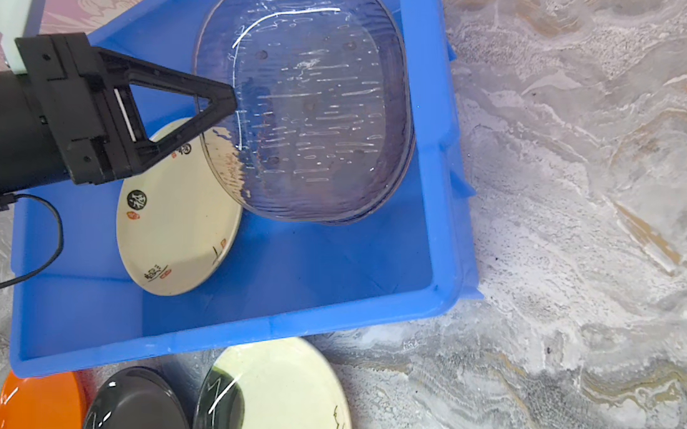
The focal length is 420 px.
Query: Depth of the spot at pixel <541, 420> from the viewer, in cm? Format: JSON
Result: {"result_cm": 23.4}
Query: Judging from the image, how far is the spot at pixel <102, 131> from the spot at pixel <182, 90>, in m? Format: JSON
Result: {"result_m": 0.060}
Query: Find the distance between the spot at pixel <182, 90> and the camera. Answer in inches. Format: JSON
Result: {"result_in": 11.7}
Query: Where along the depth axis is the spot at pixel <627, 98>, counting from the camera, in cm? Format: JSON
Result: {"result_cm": 24.3}
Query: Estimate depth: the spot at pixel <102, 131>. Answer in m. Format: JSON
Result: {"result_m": 0.254}
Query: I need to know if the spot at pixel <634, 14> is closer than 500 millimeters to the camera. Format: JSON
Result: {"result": true}
